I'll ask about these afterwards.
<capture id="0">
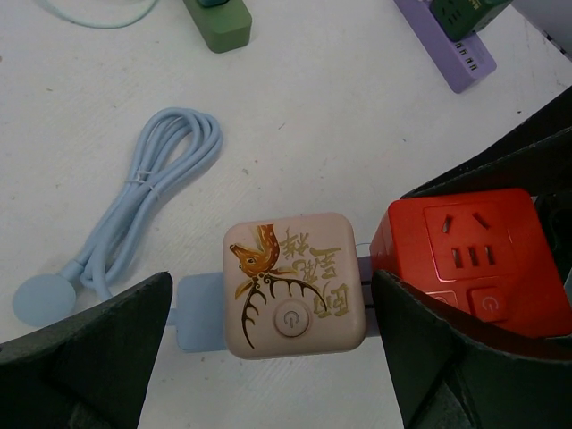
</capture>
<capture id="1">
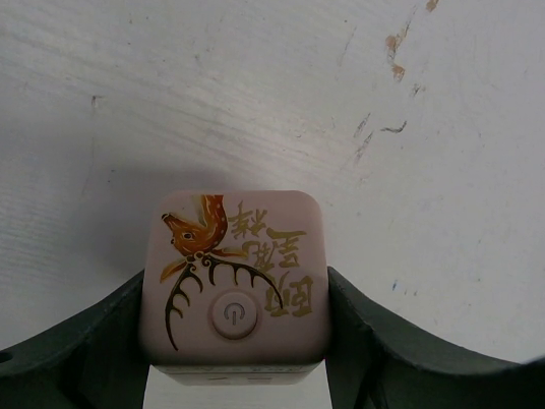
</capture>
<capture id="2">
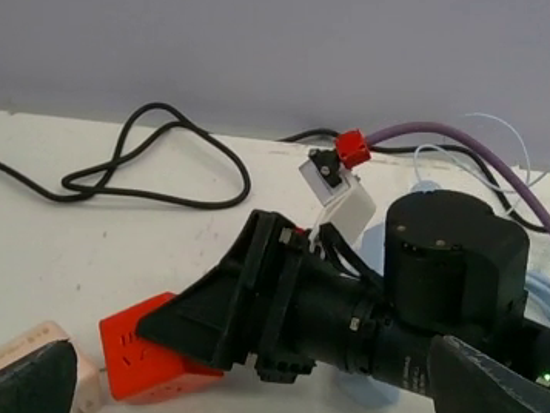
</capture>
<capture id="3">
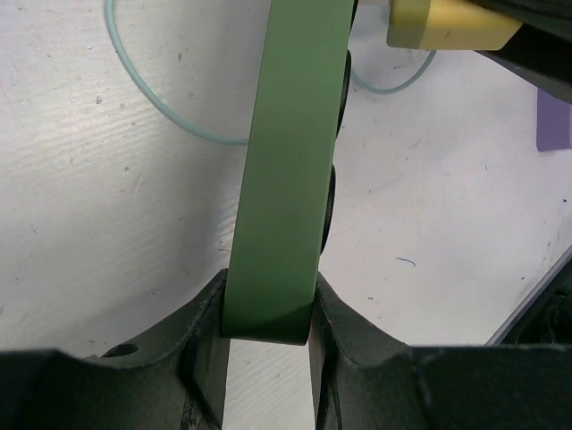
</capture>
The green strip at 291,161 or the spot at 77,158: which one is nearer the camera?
the green strip at 291,161
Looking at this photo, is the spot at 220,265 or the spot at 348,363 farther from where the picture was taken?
the spot at 220,265
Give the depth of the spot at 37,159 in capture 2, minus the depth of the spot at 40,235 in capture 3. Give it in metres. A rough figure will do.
0.46 metres
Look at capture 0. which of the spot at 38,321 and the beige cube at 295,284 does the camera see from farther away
the spot at 38,321
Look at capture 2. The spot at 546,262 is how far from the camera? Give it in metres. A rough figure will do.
approximately 0.61 metres
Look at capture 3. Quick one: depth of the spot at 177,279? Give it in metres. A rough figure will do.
approximately 0.17 metres
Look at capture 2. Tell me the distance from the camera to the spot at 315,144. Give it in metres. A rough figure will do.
approximately 0.70 metres
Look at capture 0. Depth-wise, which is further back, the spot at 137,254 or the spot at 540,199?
the spot at 137,254
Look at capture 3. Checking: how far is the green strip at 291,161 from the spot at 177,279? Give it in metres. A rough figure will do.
approximately 0.10 metres
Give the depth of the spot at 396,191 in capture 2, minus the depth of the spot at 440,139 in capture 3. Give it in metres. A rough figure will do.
0.36 metres
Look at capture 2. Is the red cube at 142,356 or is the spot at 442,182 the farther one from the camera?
the spot at 442,182
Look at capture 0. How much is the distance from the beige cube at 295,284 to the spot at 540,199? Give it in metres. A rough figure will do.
approximately 0.12 metres
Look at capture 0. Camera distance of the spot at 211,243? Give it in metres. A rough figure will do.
approximately 0.31 metres
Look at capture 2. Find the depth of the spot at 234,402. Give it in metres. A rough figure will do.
approximately 0.45 metres
